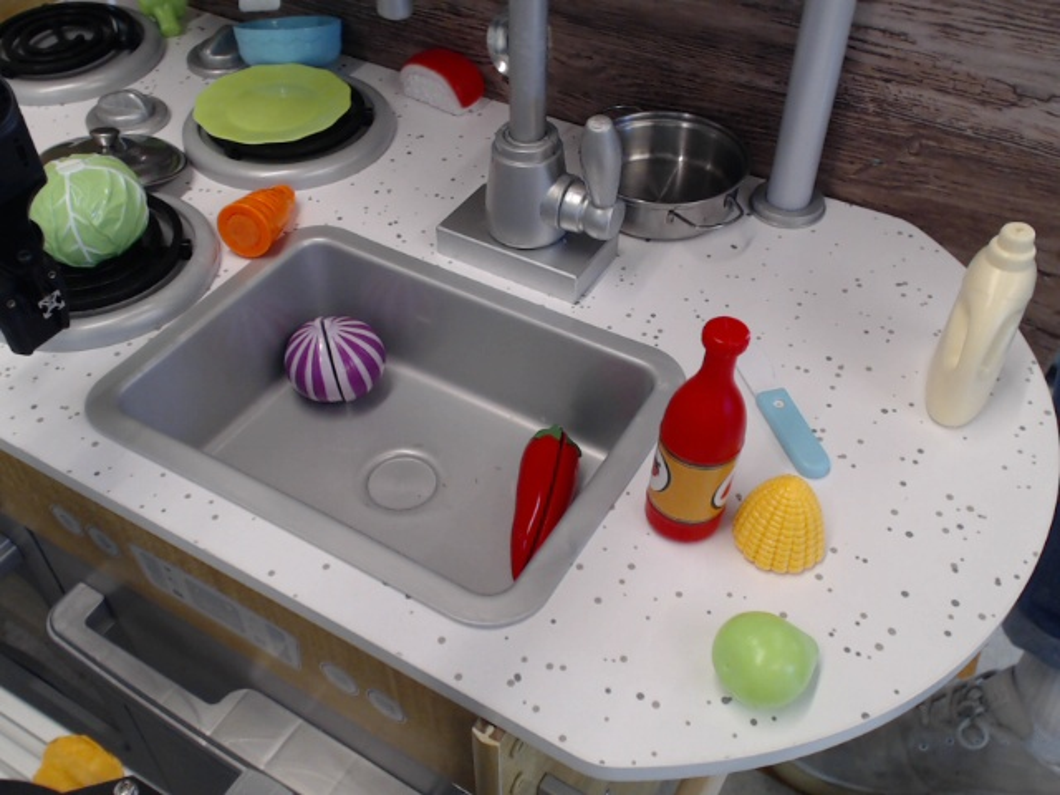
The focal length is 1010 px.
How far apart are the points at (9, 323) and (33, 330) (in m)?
0.023
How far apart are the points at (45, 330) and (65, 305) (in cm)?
1.9
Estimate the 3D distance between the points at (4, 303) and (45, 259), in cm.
2.4
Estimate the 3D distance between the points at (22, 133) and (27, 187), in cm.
2.5
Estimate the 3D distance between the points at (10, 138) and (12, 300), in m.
0.064
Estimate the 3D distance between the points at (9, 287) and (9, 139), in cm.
5.8
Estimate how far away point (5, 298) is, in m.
0.407
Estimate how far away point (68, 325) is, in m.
0.451
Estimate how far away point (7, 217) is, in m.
0.406
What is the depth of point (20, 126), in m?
0.399
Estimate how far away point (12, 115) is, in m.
0.393
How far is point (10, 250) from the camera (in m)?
0.396
